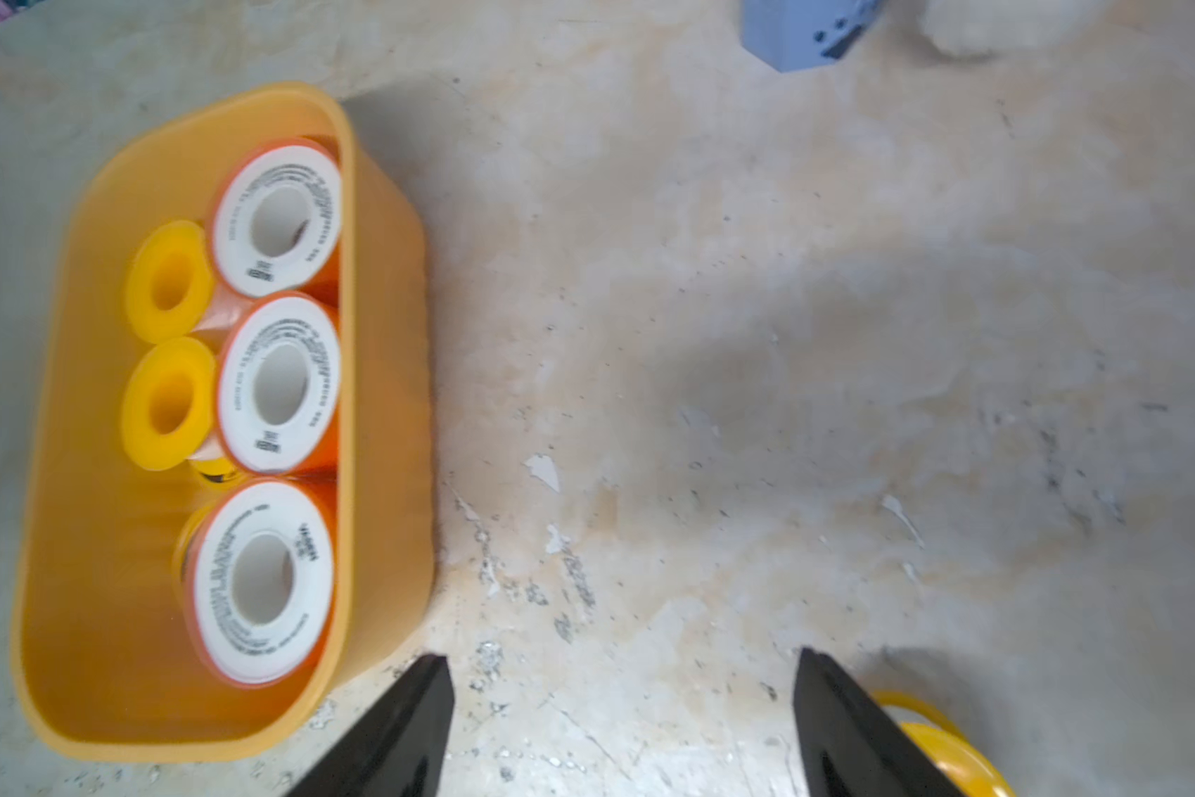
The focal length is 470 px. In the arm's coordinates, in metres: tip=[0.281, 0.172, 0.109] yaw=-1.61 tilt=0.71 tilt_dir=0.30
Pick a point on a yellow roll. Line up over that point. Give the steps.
Yellow roll: pixel (167, 426)
Where the gripper would land: (674, 598)
Gap right in the image: about -0.225 m
Gap up in the image: about 0.066 m
Image right, in the arm's axes = (cos(yaw), sin(yaw)) = (cos(-1.61), sin(-1.61)) = (-0.039, -0.999)
Image up, in the arm's axes = (-sin(yaw), cos(yaw)) = (0.999, -0.039)
Move = gap right * image right + gap up * image up = -0.225 * (-0.039, -0.999) + 0.066 * (0.999, -0.039) = (0.075, 0.222) m
Goal = tip + move = (0.281, 0.172) + (0.075, 0.222) = (0.356, 0.394) m
Length of the move = sqrt(0.075^2 + 0.222^2) = 0.234 m
Already lined up (within 0.02 m)? 0.234 >= 0.02, so no
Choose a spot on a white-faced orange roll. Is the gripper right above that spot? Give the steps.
White-faced orange roll: pixel (280, 353)
Where the gripper would land: (674, 598)
Gap right in the image: about -0.153 m
Gap up in the image: about 0.091 m
Image right, in the arm's axes = (cos(yaw), sin(yaw)) = (cos(-1.61), sin(-1.61)) = (-0.039, -0.999)
Image up, in the arm's axes = (-sin(yaw), cos(yaw)) = (0.999, -0.039)
Move = gap right * image right + gap up * image up = -0.153 * (-0.039, -0.999) + 0.091 * (0.999, -0.039) = (0.097, 0.149) m
Goal = tip + move = (0.281, 0.172) + (0.097, 0.149) = (0.378, 0.321) m
Length of the move = sqrt(0.097^2 + 0.149^2) = 0.178 m
Lined up (within 0.02 m)? 0.178 >= 0.02, so no
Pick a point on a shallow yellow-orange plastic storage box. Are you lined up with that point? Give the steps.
Shallow yellow-orange plastic storage box: pixel (120, 696)
Where the gripper would land: (674, 598)
Gap right in the image: about -0.216 m
Gap up in the image: about -0.036 m
Image right, in the arm's axes = (cos(yaw), sin(yaw)) = (cos(-1.61), sin(-1.61)) = (-0.039, -0.999)
Image up, in the arm's axes = (-sin(yaw), cos(yaw)) = (0.999, -0.039)
Move = gap right * image right + gap up * image up = -0.216 * (-0.039, -0.999) + (-0.036) * (0.999, -0.039) = (-0.028, 0.217) m
Goal = tip + move = (0.281, 0.172) + (-0.028, 0.217) = (0.253, 0.389) m
Length of the move = sqrt((-0.028)^2 + 0.217^2) = 0.219 m
Lined up (within 0.02 m)? 0.219 >= 0.02, so no
